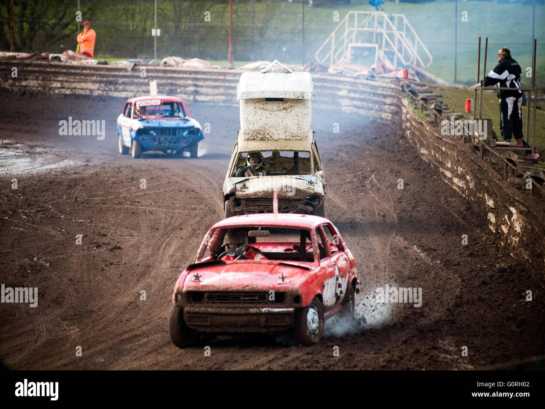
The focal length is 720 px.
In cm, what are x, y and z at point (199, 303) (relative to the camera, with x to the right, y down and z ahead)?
(-73, 99, 720)

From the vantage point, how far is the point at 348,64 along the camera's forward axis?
27.8m

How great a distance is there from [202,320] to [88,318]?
7.38 feet

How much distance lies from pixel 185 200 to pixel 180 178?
236 cm

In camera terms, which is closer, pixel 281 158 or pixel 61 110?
pixel 281 158

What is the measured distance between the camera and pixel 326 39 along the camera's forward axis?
115ft

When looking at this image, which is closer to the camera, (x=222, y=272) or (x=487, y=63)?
(x=222, y=272)

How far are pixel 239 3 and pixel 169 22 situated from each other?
4.60 meters

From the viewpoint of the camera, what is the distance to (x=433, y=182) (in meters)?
15.7

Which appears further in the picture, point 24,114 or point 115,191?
point 24,114

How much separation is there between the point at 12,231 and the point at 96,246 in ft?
6.30

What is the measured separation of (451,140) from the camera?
49.2 ft

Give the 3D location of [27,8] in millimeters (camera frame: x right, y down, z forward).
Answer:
(-12680, -10126, 37277)

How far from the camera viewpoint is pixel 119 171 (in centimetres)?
1839

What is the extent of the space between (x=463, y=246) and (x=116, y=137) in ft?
51.8

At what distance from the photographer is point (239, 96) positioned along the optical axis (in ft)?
47.0

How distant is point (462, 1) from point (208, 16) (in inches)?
543

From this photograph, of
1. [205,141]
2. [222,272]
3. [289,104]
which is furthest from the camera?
[205,141]

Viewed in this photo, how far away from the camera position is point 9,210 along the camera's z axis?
1434 centimetres

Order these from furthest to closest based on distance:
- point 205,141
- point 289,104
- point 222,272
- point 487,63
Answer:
point 487,63, point 205,141, point 289,104, point 222,272

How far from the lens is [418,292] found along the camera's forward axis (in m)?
9.45

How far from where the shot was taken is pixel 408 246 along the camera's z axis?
461 inches

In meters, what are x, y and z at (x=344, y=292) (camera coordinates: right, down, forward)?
(0.83, 1.01, 8.26)
